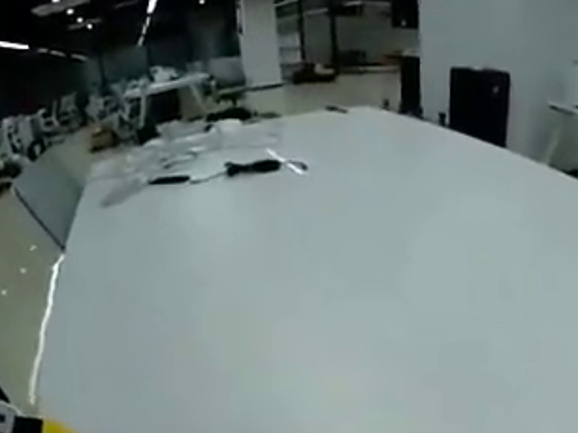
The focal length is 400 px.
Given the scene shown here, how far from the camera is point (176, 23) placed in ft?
18.951

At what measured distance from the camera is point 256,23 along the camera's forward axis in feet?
19.174

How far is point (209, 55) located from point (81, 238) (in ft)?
19.579

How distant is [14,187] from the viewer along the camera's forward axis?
770 millimetres

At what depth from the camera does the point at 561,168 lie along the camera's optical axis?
2432 millimetres

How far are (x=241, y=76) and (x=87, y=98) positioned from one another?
256.1 cm

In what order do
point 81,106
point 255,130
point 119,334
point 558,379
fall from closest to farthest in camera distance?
point 558,379 → point 119,334 → point 255,130 → point 81,106

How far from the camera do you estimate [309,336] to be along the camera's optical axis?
1.498 feet

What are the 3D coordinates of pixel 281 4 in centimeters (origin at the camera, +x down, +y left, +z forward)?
(-345.4, 18.2, 579.7)

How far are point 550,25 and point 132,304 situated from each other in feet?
9.558

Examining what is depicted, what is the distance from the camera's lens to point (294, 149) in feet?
3.845

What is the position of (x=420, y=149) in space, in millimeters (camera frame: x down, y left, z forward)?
(-200, -370, 1086)

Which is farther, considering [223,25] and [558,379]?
[223,25]

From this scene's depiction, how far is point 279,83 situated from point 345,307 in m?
6.089

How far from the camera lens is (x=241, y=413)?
36.2cm

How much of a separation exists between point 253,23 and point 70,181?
5.605 metres

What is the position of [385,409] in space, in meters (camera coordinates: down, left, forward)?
(0.186, -0.092, 0.345)

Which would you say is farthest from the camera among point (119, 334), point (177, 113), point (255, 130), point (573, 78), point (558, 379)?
point (177, 113)

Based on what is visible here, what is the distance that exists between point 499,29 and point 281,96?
3.640 m

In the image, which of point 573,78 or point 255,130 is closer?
point 255,130

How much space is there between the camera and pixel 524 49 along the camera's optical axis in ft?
6.826

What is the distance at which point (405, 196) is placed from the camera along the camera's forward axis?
0.793m

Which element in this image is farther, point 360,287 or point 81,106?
point 81,106
